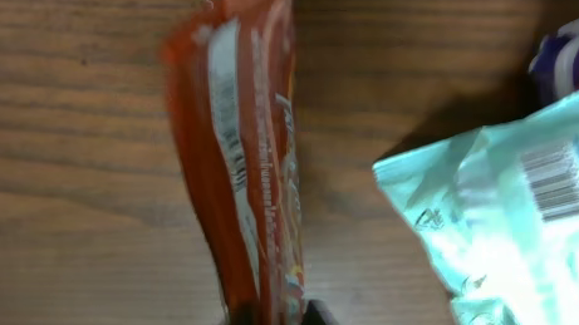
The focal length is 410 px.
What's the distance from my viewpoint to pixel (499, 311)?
15.4 centimetres.
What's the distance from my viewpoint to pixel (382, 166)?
17.7 centimetres.
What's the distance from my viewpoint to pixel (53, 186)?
17.5 centimetres.
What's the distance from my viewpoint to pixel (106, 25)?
17.2 centimetres.
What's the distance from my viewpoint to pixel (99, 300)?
17.9 centimetres.
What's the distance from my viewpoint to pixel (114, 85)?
17.3 centimetres.
